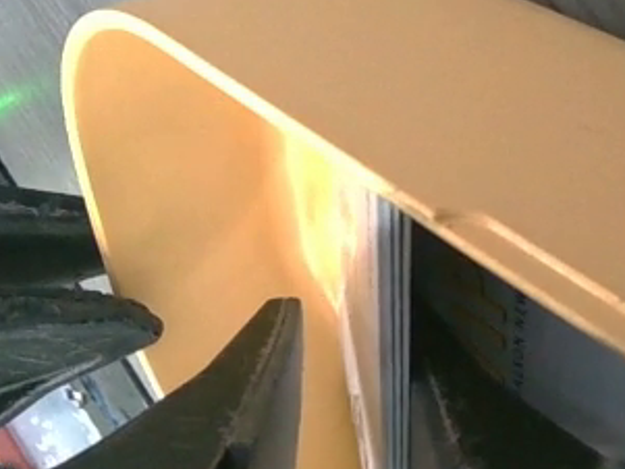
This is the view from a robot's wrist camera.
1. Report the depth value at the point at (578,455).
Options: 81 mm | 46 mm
81 mm
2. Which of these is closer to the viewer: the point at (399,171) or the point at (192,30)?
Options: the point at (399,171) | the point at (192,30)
the point at (399,171)
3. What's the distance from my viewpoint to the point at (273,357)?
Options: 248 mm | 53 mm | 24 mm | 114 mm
114 mm
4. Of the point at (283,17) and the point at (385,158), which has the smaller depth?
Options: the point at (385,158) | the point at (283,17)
the point at (385,158)
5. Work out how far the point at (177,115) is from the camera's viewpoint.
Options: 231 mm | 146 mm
146 mm
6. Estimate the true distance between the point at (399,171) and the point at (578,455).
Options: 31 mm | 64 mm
31 mm
